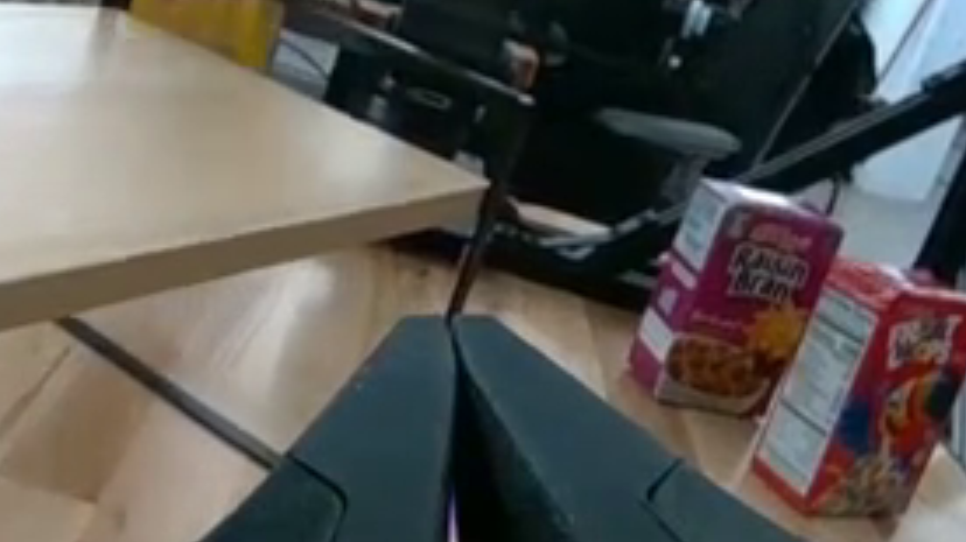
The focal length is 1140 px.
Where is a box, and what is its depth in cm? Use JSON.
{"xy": [866, 393], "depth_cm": 54.3}
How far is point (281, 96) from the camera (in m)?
0.429
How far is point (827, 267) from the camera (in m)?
0.622
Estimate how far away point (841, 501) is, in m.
0.564
